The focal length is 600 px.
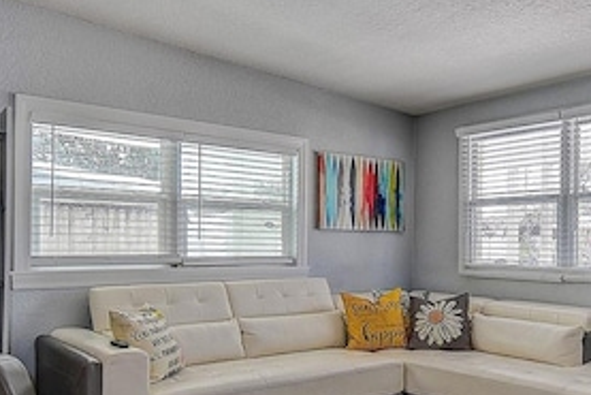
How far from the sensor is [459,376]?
352cm

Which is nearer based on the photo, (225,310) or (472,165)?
(225,310)

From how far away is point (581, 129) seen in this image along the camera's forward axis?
412cm

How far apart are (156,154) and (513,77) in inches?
99.3

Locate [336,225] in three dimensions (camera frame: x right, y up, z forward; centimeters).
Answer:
(35, -23, 486)

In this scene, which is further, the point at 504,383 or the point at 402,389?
the point at 402,389

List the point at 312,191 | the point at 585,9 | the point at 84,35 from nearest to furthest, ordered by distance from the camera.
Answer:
1. the point at 585,9
2. the point at 84,35
3. the point at 312,191

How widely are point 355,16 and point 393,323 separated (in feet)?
6.87

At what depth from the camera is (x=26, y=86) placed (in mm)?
3648

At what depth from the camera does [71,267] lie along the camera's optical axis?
372 centimetres

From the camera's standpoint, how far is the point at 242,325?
4.00m

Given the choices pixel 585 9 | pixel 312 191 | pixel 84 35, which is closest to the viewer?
pixel 585 9

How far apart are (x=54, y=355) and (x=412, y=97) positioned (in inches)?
127

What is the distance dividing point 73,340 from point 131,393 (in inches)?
21.9

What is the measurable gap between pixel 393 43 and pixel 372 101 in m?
1.41

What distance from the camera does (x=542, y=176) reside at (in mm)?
4350

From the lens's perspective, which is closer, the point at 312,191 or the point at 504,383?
the point at 504,383

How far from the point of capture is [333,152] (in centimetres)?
492

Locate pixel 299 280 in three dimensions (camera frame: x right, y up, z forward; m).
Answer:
(0.05, -0.62, 4.44)

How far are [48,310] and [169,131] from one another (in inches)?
52.2

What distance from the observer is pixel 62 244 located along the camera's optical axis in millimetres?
3735

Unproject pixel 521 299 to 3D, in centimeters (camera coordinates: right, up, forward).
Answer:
(172, -78, 434)

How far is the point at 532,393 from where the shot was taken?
3.09 m
